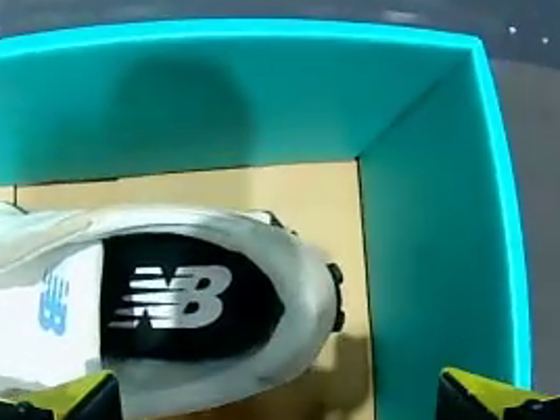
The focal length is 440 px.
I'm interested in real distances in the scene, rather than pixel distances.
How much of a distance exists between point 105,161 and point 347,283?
0.502 feet

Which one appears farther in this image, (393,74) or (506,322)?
(393,74)

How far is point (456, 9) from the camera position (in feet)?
1.049

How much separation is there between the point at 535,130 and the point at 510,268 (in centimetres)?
24.0

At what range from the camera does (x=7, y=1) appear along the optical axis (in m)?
0.258

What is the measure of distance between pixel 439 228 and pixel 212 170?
13.4 cm

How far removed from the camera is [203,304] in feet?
0.642

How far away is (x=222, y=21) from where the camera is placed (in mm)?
129

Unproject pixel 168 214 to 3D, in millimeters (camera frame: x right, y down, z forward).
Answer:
(-41, 1, 159)

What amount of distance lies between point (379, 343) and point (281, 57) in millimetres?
173

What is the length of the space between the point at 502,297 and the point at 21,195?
254mm

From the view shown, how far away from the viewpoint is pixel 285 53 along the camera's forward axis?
14.0 centimetres

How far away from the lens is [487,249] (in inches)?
5.61

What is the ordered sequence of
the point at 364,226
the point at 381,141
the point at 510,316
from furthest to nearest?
the point at 364,226 > the point at 381,141 > the point at 510,316

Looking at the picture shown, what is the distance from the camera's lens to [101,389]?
3.84 inches

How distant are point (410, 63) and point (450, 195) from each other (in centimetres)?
5.4

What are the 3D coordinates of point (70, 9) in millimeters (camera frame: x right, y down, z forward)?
(-148, -142, 265)

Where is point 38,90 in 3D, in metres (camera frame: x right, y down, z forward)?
(-0.087, -0.044, 0.140)

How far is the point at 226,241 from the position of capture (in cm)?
15.9

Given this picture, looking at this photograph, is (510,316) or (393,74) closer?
(510,316)

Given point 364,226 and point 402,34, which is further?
point 364,226

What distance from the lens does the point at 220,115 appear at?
18.3 centimetres

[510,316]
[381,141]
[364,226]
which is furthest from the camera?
[364,226]
